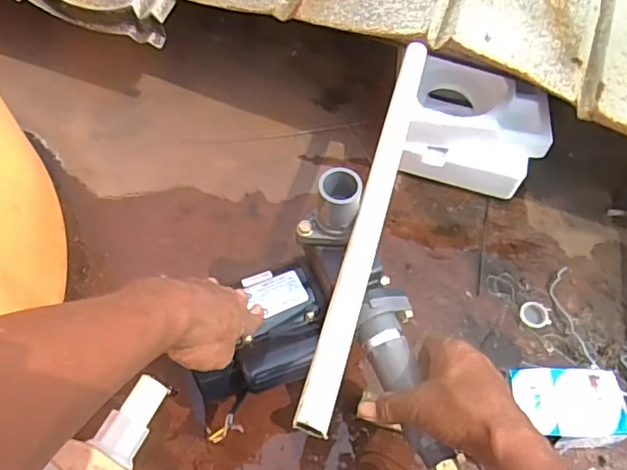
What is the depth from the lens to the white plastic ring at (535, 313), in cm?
71.1
